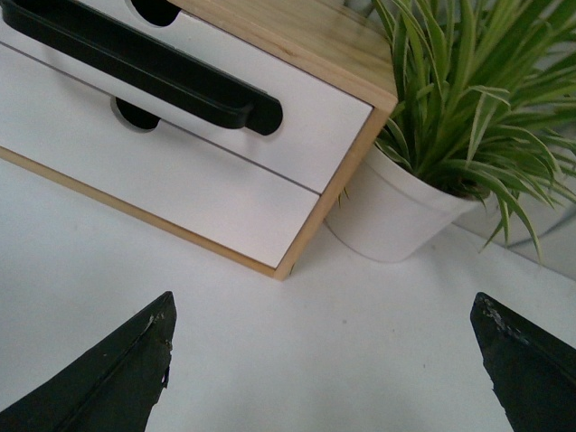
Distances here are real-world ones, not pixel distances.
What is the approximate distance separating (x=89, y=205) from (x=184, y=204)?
0.10 metres

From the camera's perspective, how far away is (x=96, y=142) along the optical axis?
1.011 ft

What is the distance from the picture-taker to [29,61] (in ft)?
0.90

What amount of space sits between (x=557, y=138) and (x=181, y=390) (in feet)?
1.35

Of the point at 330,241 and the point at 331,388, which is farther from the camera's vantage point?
the point at 330,241

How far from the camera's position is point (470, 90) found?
318 mm

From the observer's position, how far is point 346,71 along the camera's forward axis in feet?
0.77

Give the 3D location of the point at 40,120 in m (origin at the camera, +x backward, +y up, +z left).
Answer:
(-0.307, 0.082, 0.213)

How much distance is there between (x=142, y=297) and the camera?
0.30 metres

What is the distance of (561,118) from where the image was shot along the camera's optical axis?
1.131 ft

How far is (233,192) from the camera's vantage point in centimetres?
31.0

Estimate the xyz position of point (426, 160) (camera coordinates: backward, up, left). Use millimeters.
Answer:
(-398, 61, -153)

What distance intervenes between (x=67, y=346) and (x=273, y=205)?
0.18m

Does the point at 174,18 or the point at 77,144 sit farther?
the point at 77,144

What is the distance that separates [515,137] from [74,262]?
1.303ft

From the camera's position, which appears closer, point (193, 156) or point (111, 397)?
point (111, 397)

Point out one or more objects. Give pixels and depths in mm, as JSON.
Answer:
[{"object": "glossy white pot", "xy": [396, 211], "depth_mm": 387}, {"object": "leafy green plant", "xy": [458, 81], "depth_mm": 324}]

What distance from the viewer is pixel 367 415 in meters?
0.30
